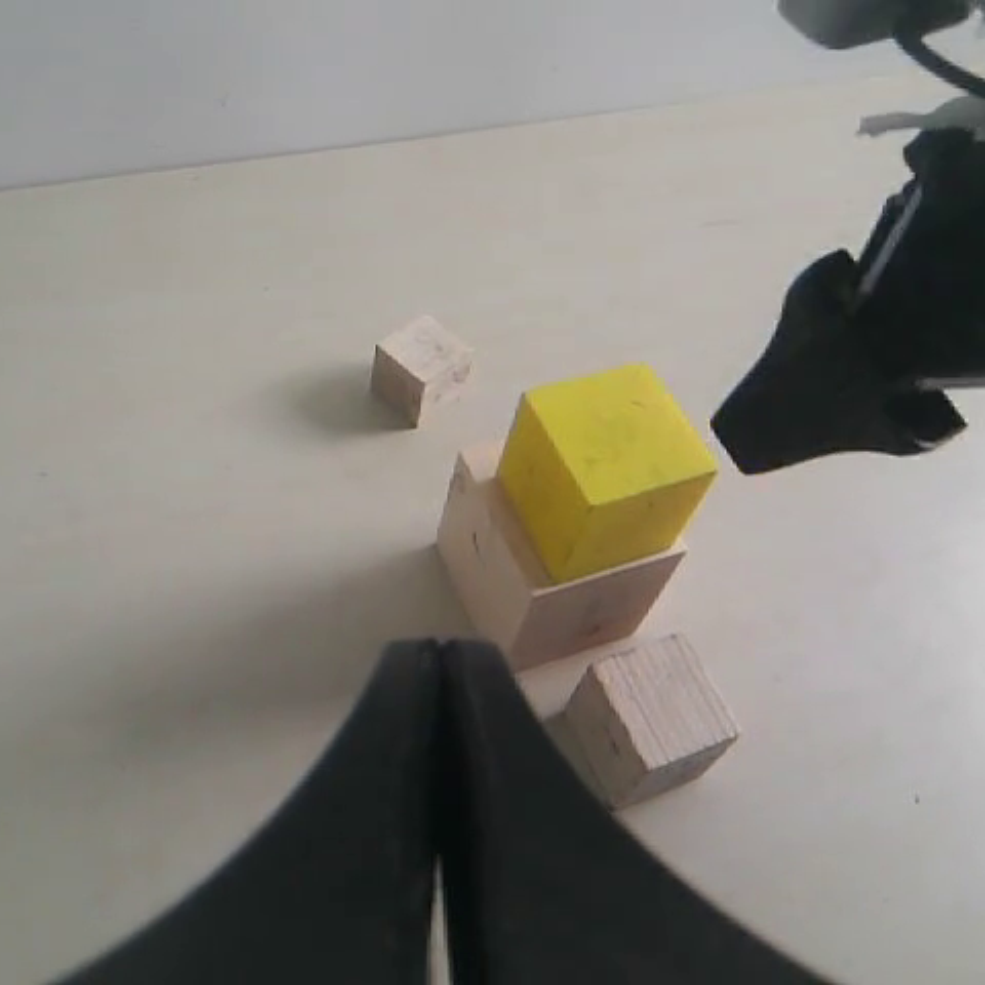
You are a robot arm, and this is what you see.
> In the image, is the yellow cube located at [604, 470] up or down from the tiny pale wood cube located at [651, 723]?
up
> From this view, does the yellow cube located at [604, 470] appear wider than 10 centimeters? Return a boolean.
false
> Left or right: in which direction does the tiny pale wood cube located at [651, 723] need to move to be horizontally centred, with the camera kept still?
left
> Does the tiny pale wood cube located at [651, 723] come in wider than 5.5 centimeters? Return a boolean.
true
